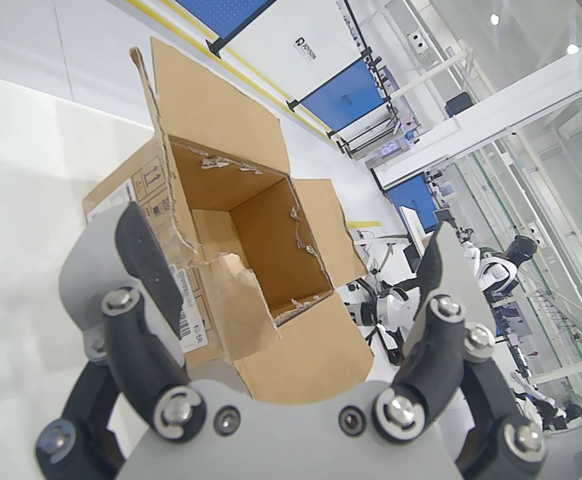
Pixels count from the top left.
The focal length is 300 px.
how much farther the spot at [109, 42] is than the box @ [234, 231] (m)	0.79
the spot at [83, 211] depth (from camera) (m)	0.37
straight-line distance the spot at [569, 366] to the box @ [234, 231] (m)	9.72
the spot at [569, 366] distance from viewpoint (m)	6.91
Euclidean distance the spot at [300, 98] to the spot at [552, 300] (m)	7.69
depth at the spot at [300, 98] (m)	3.58
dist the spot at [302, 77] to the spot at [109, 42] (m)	2.22
